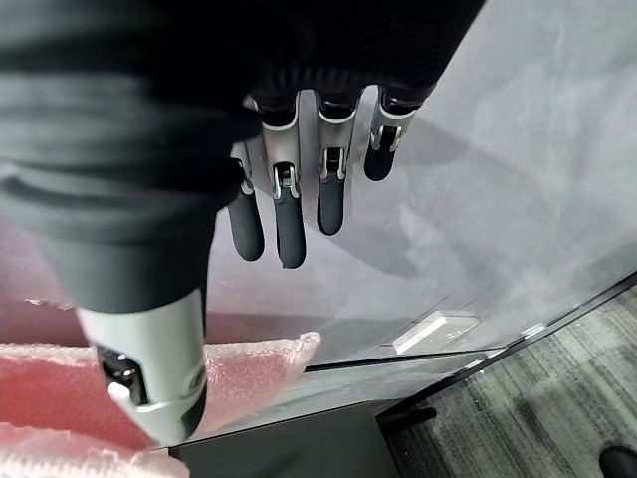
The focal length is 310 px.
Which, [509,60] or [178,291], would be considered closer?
[178,291]

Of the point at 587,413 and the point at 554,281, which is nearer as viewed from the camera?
the point at 554,281

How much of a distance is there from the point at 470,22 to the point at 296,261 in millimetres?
115

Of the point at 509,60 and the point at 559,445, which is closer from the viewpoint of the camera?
the point at 509,60

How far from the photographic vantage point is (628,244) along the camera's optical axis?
0.350 m

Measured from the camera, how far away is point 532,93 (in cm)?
15.7

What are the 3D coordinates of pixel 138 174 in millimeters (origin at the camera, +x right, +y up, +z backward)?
(-26, 13, -50)

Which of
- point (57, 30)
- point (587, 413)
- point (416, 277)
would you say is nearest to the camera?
point (57, 30)

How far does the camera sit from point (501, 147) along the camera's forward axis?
0.592 ft

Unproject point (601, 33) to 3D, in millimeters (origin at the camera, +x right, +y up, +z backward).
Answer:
(139, 102, -140)

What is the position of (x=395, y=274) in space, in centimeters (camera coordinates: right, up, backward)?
(7.6, -1.6, -25.2)

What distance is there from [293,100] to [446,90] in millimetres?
86

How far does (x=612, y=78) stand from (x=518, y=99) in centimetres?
5.8

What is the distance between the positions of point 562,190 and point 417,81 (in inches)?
8.78

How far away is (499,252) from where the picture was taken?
0.276 metres

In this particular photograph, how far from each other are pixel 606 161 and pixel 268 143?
24.8 cm

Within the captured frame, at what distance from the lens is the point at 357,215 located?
186 millimetres

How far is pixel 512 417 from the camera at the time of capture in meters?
0.704

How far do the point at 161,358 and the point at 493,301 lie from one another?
395 millimetres

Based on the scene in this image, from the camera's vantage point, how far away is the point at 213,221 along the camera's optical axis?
6.7 centimetres

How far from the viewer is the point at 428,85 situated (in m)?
0.081

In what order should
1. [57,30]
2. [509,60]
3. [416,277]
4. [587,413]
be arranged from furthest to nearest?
[587,413] > [416,277] > [509,60] > [57,30]

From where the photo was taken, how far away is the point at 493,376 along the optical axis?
75.1 cm
